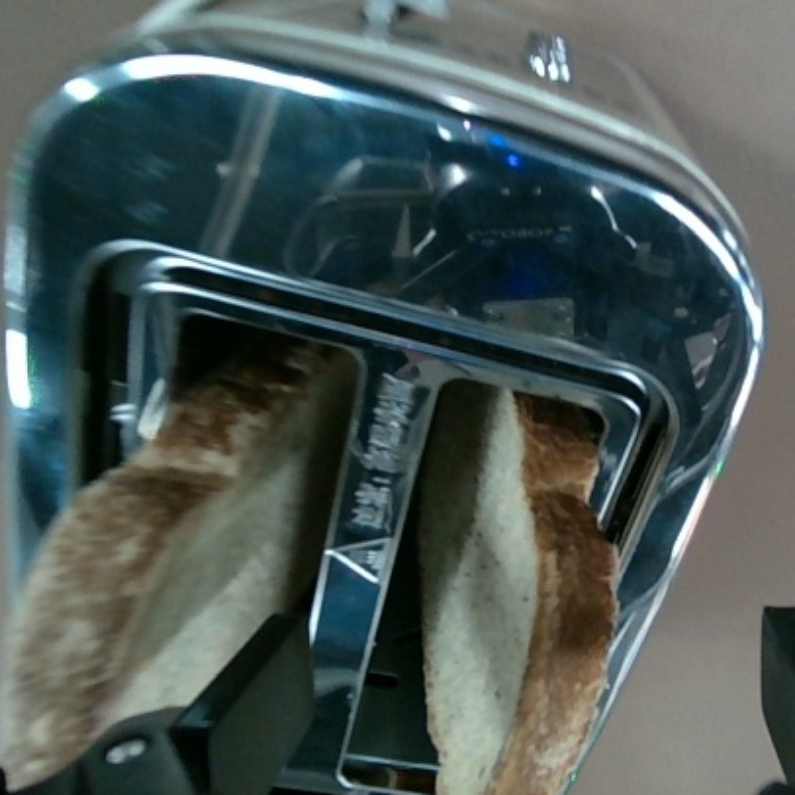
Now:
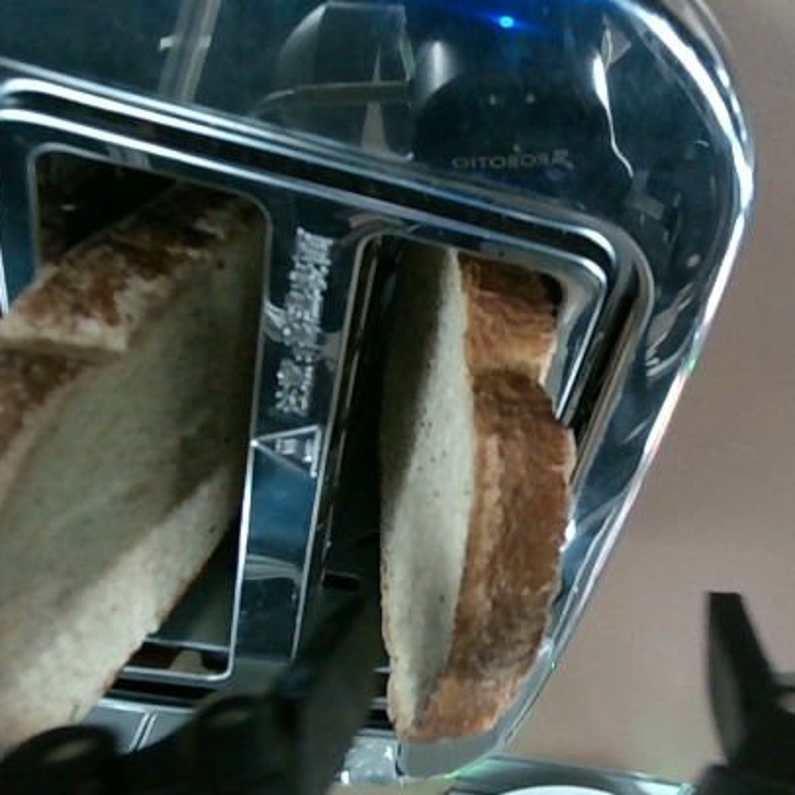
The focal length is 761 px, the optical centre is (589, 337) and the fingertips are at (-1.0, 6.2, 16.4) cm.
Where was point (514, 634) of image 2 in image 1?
[566, 725]
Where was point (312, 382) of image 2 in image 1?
[386, 501]
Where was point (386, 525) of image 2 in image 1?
[429, 626]
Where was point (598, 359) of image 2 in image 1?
[630, 477]
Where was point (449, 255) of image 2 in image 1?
[503, 391]
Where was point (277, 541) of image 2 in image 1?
[340, 642]
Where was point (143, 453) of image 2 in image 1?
[246, 565]
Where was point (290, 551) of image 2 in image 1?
[351, 651]
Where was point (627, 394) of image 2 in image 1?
[658, 511]
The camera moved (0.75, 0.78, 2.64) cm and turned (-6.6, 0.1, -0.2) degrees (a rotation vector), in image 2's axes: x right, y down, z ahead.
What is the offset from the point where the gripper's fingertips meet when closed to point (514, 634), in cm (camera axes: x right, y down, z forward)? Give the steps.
Same point in image 1: (566, 725)
Lens distortion: small
Without the rotation = (566, 725) rotated by (6.6, -0.1, 0.2) degrees = (565, 620)
Parallax in x = 565 - 514 = 51 px
Pixels from centre = 565 - 589 = -24 px
Depth = (focal length · move right - pixels from centre · move ahead) / parallax = (761 · 0.75 - (-24) · 2.64) / 51 = (570.75 - (-63.36)) / 51 = 634.11 / 51 = 12.4 cm
Right of the camera = (x - centre x) · depth / focal length = (514 - 589) · 12.4 / 761 = -1.2 cm
Down from the camera = (y - centre y) · depth / focal length = (634 - 337) · 12.4 / 761 = 4.8 cm
Offset = (right, down, depth) - fingertips = (-1.2, 4.8, 12.4) - (-1.0, 6.2, 16.4) = (-0.2, -1.4, -4.0) cm
Would closing now pinch that exact spot? maybe
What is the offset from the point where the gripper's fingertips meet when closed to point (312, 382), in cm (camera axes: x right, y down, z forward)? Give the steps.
Same point in image 1: (386, 501)
Lens distortion: small
Without the rotation = (386, 501) rotated by (6.6, -0.1, 0.2) degrees = (388, 410)
Parallax in x = 388 - 312 = 76 px
Pixels from centre = 388 - 589 = -201 px
Depth = (focal length · move right - pixels from centre · move ahead) / parallax = (761 · 0.75 - (-201) · 2.64) / 76 = (570.75 - (-530.64)) / 76 = 1101.39 / 76 = 14.5 cm
Right of the camera = (x - centre x) · depth / focal length = (312 - 589) · 14.5 / 761 = -5.3 cm
Down from the camera = (y - centre y) · depth / focal length = (382 - 337) · 14.5 / 761 = 0.9 cm
Offset = (right, down, depth) - fingertips = (-5.3, 0.9, 14.5) - (-1.0, 6.2, 16.4) = (-4.3, -5.3, -1.9) cm
Would closing now pinch that exact spot? no
